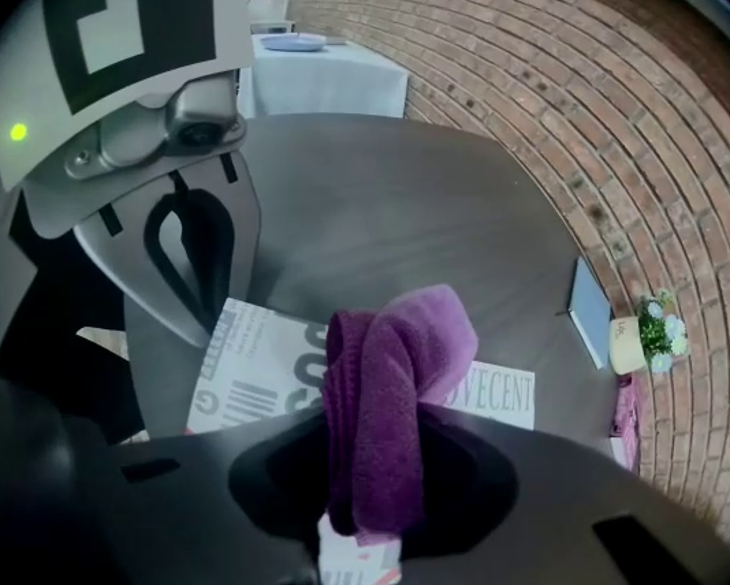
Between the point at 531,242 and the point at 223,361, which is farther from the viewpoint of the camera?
the point at 531,242

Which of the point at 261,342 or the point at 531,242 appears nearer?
the point at 261,342

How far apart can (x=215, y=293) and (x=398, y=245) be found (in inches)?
6.50

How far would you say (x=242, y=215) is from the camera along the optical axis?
0.358 ft

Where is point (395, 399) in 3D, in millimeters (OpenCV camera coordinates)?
(11, 39, 70)

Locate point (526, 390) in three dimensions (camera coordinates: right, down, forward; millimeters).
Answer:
(141, 85, 140)

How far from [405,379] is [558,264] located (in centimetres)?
42.4

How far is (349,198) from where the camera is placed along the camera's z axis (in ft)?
0.711

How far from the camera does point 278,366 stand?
10.7cm

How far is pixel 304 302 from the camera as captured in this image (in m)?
0.161

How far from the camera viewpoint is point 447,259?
218 millimetres

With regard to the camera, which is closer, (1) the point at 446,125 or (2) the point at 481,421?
(2) the point at 481,421

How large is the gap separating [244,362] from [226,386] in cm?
1.6

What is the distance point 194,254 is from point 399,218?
19.5 centimetres

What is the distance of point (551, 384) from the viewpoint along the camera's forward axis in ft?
0.631

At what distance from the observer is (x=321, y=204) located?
205mm

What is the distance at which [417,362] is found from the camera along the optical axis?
0.299 feet

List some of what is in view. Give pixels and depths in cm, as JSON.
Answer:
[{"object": "purple cloth", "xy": [383, 380], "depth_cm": 7.5}]
